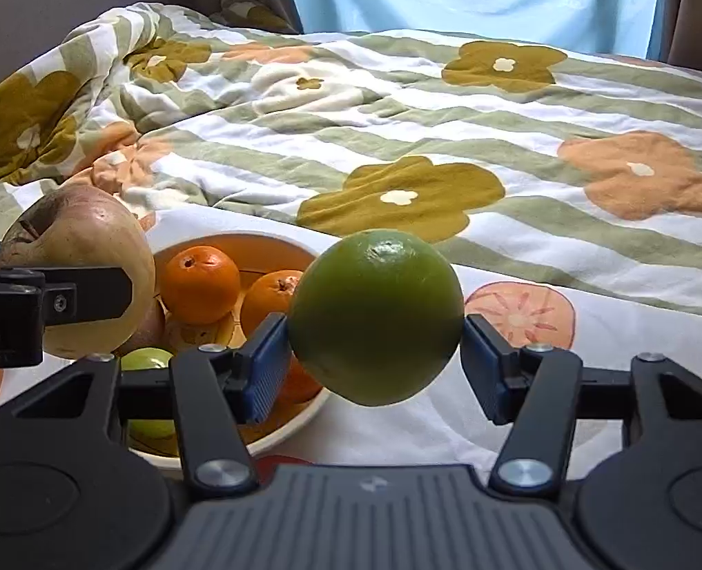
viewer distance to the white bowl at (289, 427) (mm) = 268
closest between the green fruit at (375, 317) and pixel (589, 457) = green fruit at (375, 317)
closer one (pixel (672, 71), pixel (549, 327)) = pixel (549, 327)
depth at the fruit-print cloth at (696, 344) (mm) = 304
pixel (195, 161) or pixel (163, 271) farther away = pixel (195, 161)
